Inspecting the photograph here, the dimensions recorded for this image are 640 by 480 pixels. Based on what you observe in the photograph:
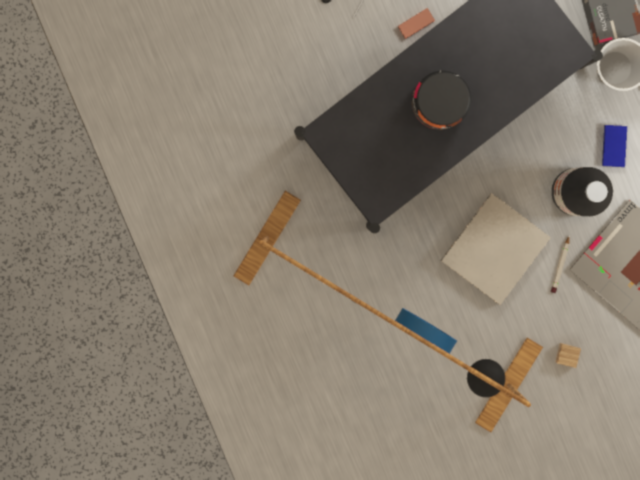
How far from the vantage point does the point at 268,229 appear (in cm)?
378.0

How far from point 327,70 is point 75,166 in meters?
0.96

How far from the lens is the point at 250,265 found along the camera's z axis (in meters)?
3.78

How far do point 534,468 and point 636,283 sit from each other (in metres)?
0.34

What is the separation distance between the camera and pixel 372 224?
3.54m

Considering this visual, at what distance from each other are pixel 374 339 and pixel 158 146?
46.2 centimetres

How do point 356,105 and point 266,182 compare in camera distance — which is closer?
point 356,105

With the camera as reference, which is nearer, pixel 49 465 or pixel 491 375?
pixel 491 375

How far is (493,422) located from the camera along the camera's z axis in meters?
3.79

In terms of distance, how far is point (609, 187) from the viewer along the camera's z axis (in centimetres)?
358.9

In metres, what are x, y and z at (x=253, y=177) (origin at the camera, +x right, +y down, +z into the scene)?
(-0.106, -0.100, 3.791)

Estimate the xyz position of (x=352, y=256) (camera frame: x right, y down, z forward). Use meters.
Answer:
(0.052, 0.026, 3.793)

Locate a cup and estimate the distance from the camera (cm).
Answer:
[620,64], 378.3 cm

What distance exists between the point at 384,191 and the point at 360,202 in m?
0.04

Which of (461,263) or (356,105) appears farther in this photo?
(461,263)

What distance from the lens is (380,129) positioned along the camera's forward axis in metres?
3.54

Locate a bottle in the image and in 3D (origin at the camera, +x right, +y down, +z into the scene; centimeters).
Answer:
(582, 191), at (39.1, -7.2, 354.4)

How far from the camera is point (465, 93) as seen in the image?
11.231 ft

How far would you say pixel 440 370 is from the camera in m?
3.80
